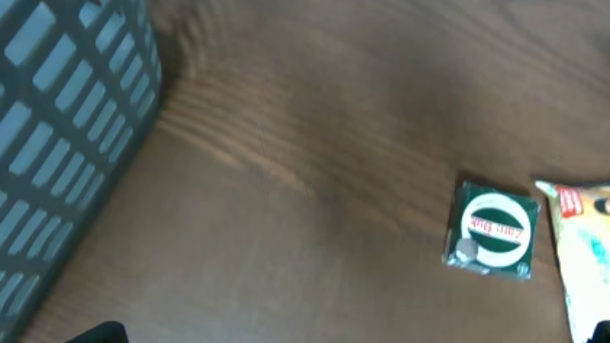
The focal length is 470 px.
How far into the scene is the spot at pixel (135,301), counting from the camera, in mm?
Estimated at 350 millimetres.
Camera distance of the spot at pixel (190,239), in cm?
The depth is 36.5 centimetres.
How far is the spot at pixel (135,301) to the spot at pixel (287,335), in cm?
Somewhere around 11.2 centimetres.
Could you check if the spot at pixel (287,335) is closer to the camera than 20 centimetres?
No.
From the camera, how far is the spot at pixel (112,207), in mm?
The depth is 371 millimetres.
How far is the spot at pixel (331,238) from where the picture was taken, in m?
Roughly 0.366 metres from the viewpoint.
